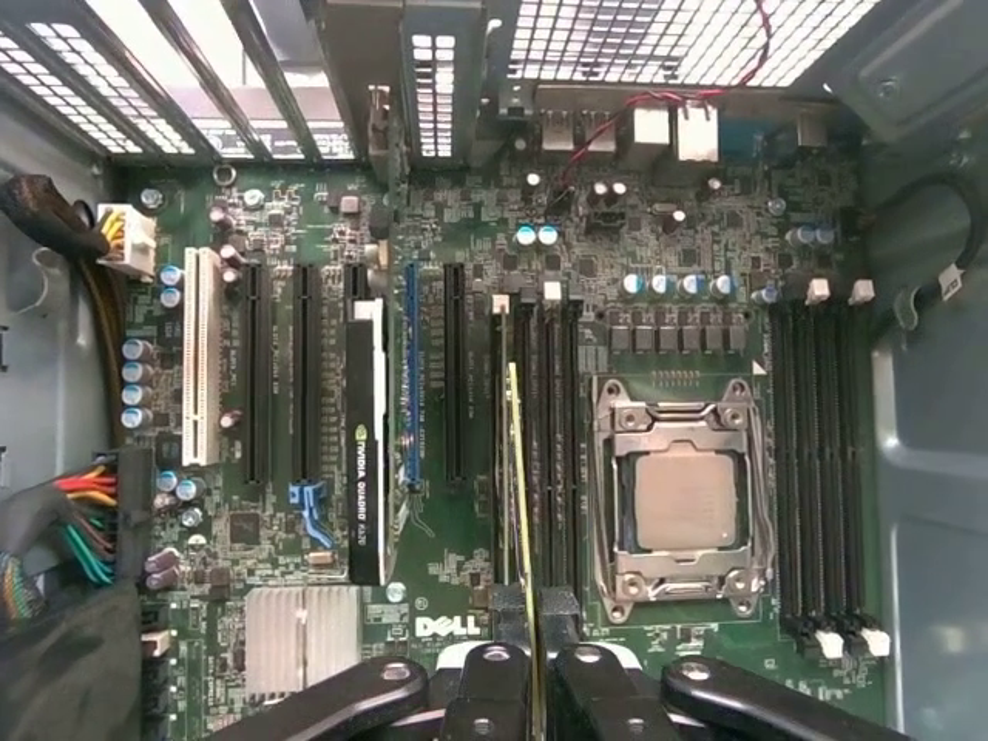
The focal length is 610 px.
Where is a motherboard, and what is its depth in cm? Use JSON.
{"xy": [297, 397], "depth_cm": 25.1}
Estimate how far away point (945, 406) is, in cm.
23.8
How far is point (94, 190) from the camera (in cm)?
24.1
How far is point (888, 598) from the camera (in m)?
0.264
